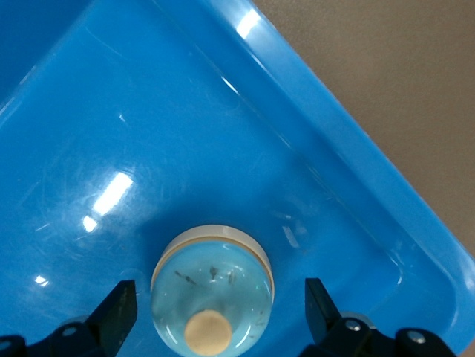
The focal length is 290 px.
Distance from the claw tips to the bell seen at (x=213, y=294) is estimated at 1.5 inches.
